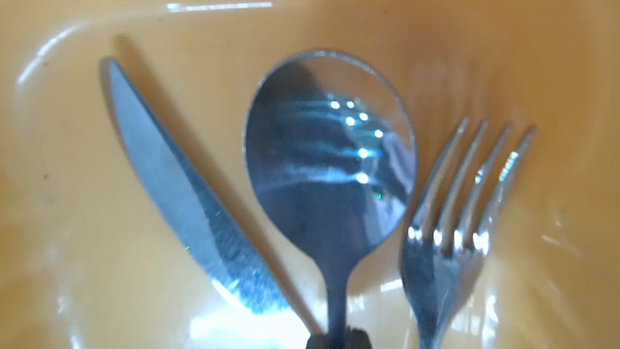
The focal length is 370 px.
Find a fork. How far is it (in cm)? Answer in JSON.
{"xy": [444, 250], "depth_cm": 10.5}
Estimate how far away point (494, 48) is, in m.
0.088
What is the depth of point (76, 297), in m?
0.116
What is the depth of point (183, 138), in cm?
10.1
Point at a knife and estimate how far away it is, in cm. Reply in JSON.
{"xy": [206, 229], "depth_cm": 10.7}
